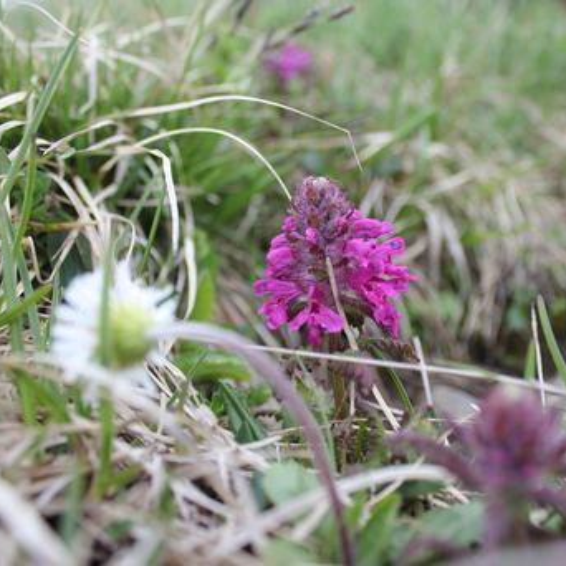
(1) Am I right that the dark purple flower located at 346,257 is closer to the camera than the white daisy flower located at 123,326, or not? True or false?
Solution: false
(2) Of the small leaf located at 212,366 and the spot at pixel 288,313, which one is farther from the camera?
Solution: I'd go with the small leaf located at 212,366.
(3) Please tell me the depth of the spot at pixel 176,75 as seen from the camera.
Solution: The camera is 31.9cm from the spot at pixel 176,75.
